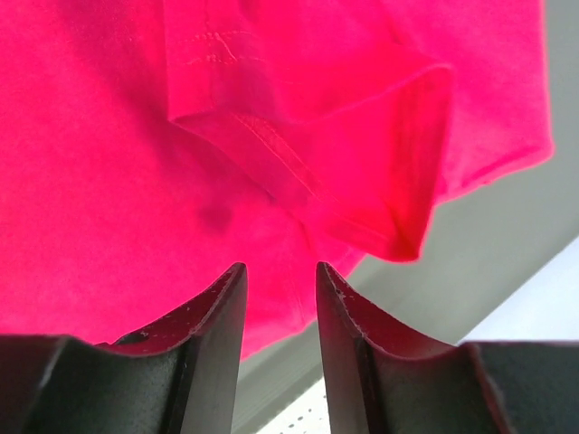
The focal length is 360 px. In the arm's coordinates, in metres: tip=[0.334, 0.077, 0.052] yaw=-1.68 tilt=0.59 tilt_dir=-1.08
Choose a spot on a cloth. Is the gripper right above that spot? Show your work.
Cloth: pixel (185, 137)
Where the gripper would land: (247, 228)
Error right in the image: about -0.024 m
Error up in the image: about 0.050 m
Image right, in the arm's axes = (cos(yaw), sin(yaw)) = (cos(-1.68), sin(-1.68)) = (-0.109, -0.994)
Image up, in the arm's axes = (-sin(yaw), cos(yaw)) = (0.994, -0.109)
Move = error right * image right + error up * image up = -0.024 * (-0.109, -0.994) + 0.050 * (0.994, -0.109) = (0.052, 0.018) m
New position = tip + move = (0.334, 0.077) + (0.052, 0.018) = (0.386, 0.095) m
Length of the move = sqrt(0.052^2 + 0.018^2) = 0.055 m
Lined up (within 0.02 m)? 0.055 >= 0.02, so no
